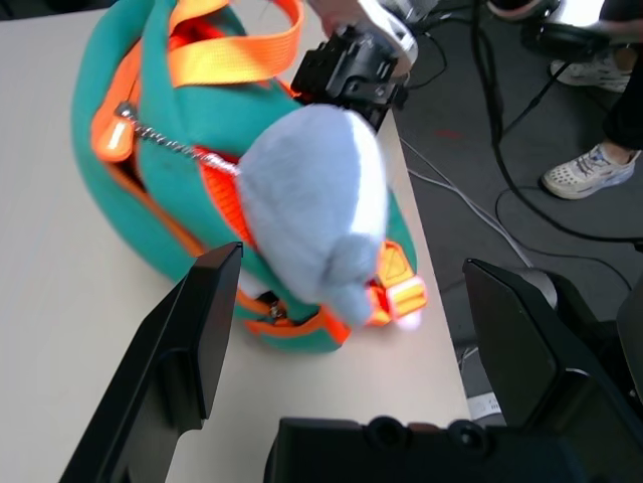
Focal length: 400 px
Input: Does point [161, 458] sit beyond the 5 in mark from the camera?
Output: No.
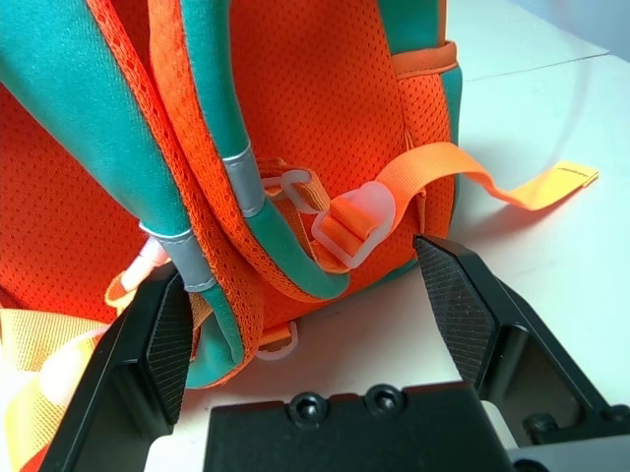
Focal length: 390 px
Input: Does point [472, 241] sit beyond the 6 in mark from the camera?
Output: Yes.
